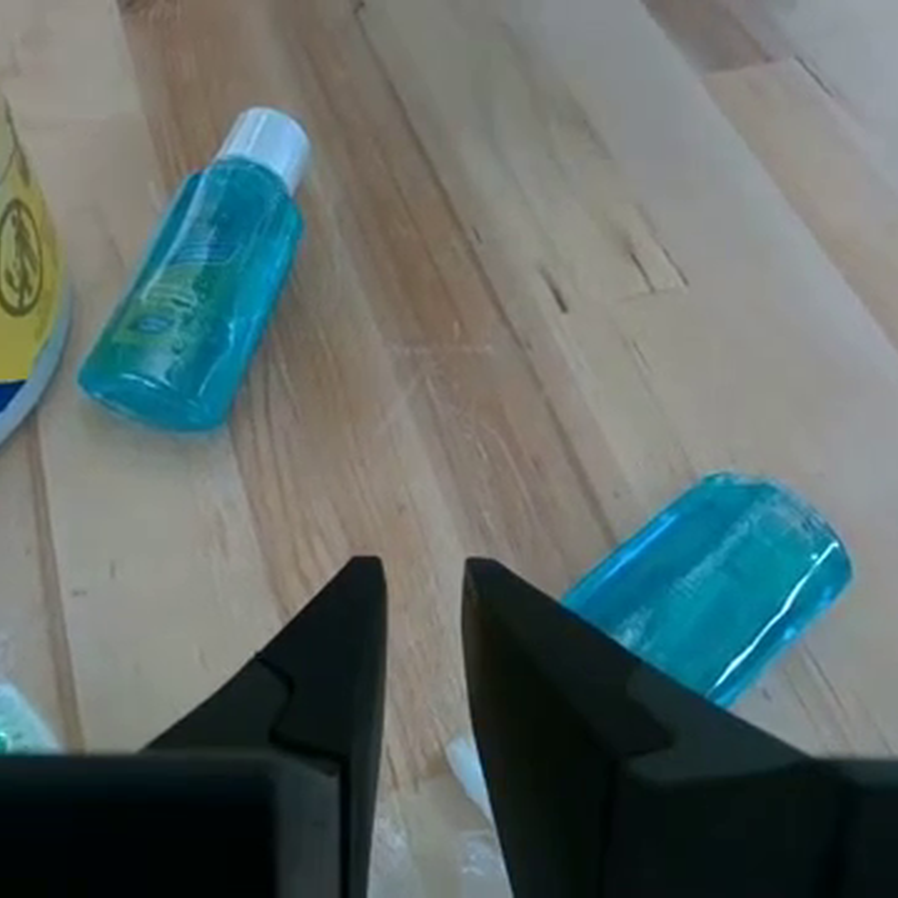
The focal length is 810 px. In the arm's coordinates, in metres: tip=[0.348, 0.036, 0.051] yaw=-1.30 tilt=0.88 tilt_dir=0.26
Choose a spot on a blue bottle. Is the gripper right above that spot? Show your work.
Blue bottle: pixel (178, 345)
Going straight down, the gripper lands at: (391, 697)
Gap right in the image ≈ -0.048 m
Gap up in the image ≈ 0.071 m
Image right, in the arm's axes = (cos(yaw), sin(yaw)) = (cos(-1.30), sin(-1.30)) = (0.267, -0.964)
Image up, in the arm's axes = (-sin(yaw), cos(yaw)) = (0.964, 0.267)
Move = gap right × image right + gap up × image up = -0.048 × (0.267, -0.964) + 0.071 × (0.964, 0.267) = (0.056, 0.065) m
New position = tip + move = (0.348, 0.036) + (0.056, 0.065) = (0.404, 0.101) m
Distance to move = √(0.056² + 0.065²) = 0.086 m
Lined up (within 0.02 m)? 0.086 ≥ 0.02, so no
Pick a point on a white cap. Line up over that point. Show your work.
White cap: pixel (265, 138)
Going straight down, the gripper lands at: (391, 697)
Gap right in the image ≈ -0.031 m
Gap up in the image ≈ 0.137 m
Image right, in the arm's axes = (cos(yaw), sin(yaw)) = (cos(-1.30), sin(-1.30)) = (0.267, -0.964)
Image up, in the arm's axes = (-sin(yaw), cos(yaw)) = (0.964, 0.267)
Move = gap right × image right + gap up × image up = -0.031 × (0.267, -0.964) + 0.137 × (0.964, 0.267) = (0.124, 0.066) m
New position = tip + move = (0.348, 0.036) + (0.124, 0.066) = (0.472, 0.102) m
Distance to move = √(0.124² + 0.066²) = 0.140 m
Lined up before the move (within 0.02 m)? 0.140 ≥ 0.02, so no
